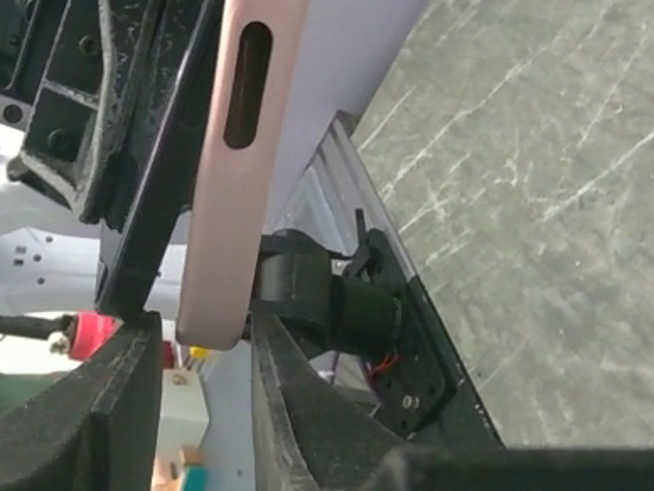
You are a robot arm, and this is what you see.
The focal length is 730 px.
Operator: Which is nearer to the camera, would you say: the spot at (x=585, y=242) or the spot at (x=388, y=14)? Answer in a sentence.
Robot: Of the spot at (x=585, y=242) and the spot at (x=388, y=14), the one in front from the camera's view is the spot at (x=585, y=242).
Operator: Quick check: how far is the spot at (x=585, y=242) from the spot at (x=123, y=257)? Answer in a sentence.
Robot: Going straight from the spot at (x=585, y=242) to the spot at (x=123, y=257) covers 0.381 m.
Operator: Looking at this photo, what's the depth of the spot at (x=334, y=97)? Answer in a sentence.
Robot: The range from the camera to the spot at (x=334, y=97) is 0.828 m.
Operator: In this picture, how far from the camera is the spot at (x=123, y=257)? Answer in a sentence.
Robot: The camera is separated from the spot at (x=123, y=257) by 0.160 m.
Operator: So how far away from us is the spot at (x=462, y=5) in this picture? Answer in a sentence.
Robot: The estimated depth of the spot at (x=462, y=5) from the camera is 0.670 m.
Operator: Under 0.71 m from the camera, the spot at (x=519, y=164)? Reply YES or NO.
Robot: YES
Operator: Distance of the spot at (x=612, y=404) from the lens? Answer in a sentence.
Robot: The range from the camera to the spot at (x=612, y=404) is 0.436 m.
